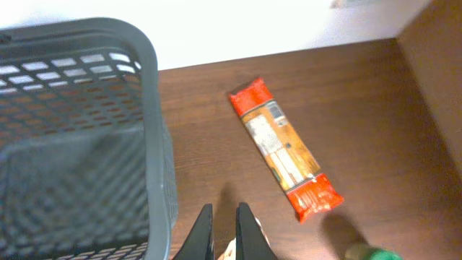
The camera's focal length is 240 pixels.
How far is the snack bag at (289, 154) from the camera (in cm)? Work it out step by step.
True span: about 29.7 cm
Edge pixels: (249, 86), (322, 211)
Span in the image = sqrt((322 - 249)^2 + (211 - 86)^2) = 145 px
Depth = focal length * true span / span in the image = 240 * 29.7 / 145 = 49.2 cm
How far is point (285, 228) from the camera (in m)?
0.459
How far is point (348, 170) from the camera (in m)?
0.495
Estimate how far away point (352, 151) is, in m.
0.507
